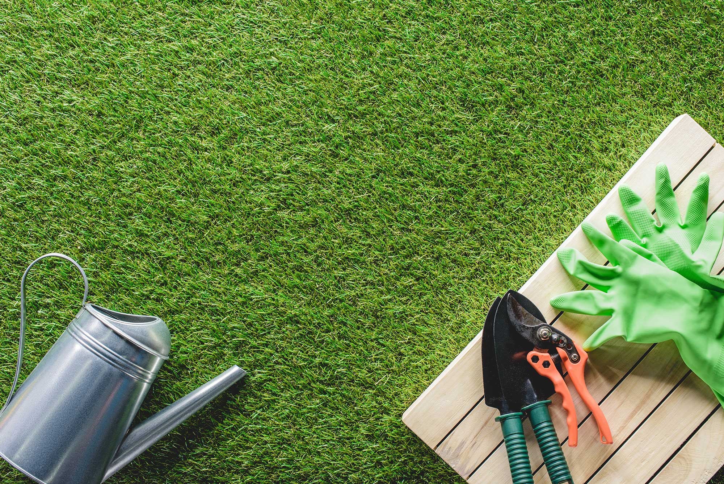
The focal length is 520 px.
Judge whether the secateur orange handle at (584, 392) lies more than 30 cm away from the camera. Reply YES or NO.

YES

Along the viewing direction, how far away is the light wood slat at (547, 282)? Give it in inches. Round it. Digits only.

25

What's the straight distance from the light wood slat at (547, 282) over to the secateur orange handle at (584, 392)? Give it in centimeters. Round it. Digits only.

13

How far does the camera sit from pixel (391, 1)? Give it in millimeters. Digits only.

738

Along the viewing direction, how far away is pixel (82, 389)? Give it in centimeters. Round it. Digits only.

56

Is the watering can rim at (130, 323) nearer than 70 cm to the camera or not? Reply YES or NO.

YES

